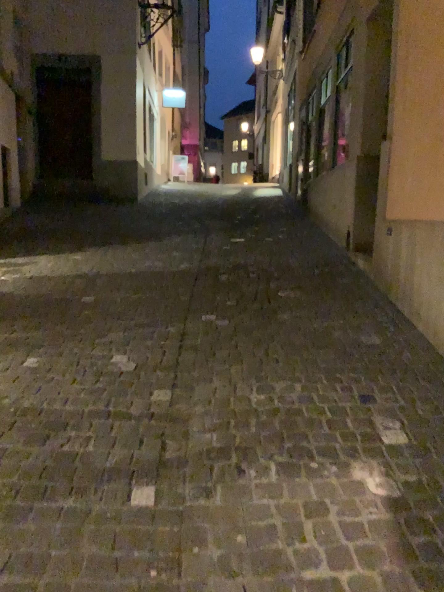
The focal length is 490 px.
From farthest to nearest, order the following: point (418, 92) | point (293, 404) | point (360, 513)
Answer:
point (418, 92), point (293, 404), point (360, 513)

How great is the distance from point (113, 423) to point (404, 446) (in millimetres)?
1262

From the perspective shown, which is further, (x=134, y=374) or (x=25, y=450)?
(x=134, y=374)

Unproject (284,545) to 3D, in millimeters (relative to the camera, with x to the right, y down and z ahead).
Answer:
(200, 810, 1563)

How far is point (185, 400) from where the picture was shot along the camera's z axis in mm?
2463

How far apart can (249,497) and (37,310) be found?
7.99ft

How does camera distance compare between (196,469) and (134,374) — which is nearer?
(196,469)

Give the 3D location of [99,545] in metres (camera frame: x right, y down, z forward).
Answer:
(-0.39, 0.81, 1.57)

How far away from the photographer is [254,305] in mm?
3850

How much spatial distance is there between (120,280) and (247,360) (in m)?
1.99

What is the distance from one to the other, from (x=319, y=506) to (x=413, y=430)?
68cm

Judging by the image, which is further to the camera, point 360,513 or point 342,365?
point 342,365

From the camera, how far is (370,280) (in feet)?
14.8

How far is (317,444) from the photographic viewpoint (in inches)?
81.4

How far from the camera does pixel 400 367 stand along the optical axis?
2750mm

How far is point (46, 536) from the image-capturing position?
1.59 m

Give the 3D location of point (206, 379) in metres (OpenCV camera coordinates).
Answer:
(-0.08, 0.49, 2.68)

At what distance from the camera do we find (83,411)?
232 cm

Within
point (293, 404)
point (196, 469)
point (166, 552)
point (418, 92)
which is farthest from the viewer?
point (418, 92)

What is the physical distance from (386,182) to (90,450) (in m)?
2.97

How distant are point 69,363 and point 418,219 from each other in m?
2.54

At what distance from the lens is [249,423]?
7.35 ft

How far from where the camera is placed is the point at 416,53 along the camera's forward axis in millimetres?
3416
